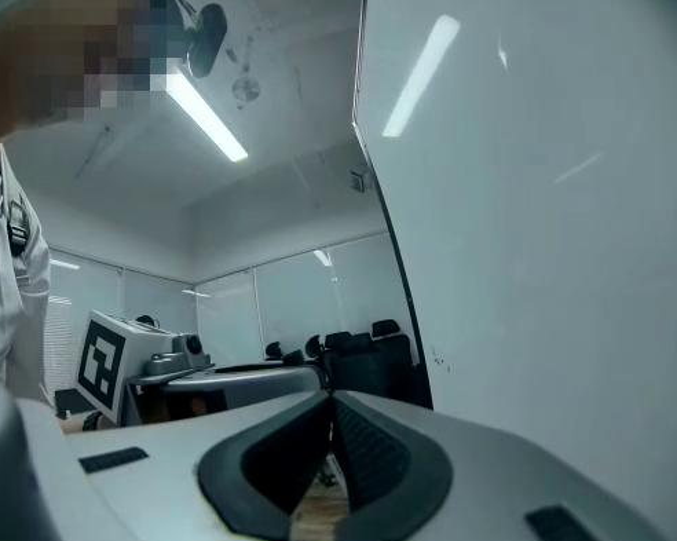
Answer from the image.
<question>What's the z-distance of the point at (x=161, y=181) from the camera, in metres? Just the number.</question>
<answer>2.23</answer>
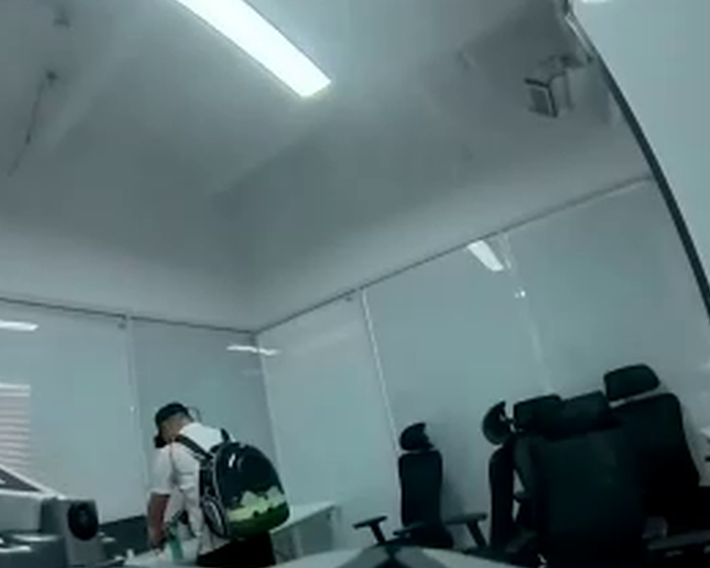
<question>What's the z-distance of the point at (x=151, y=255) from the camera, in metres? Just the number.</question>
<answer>3.03</answer>
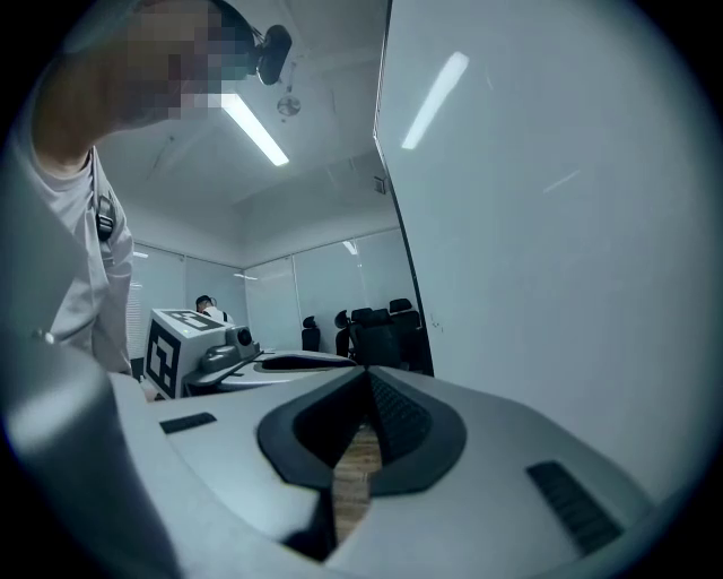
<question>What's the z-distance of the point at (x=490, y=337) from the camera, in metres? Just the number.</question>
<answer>0.16</answer>
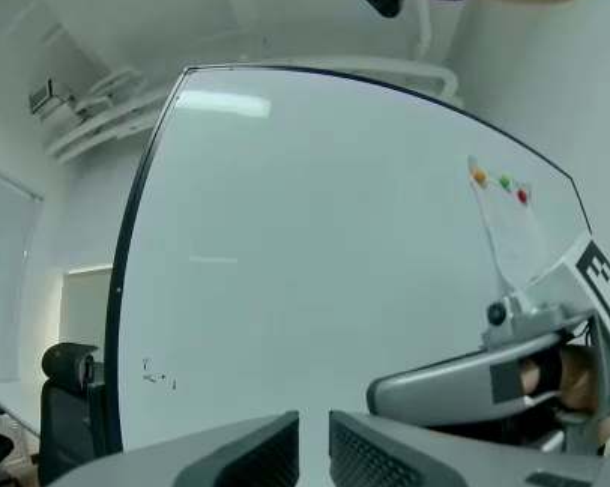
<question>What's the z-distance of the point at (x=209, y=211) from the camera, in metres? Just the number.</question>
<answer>0.28</answer>
